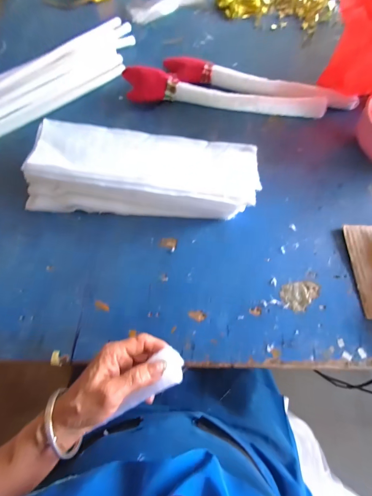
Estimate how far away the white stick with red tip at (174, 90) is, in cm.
49.1
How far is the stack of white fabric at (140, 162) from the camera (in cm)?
40.9
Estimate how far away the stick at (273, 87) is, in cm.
50.3
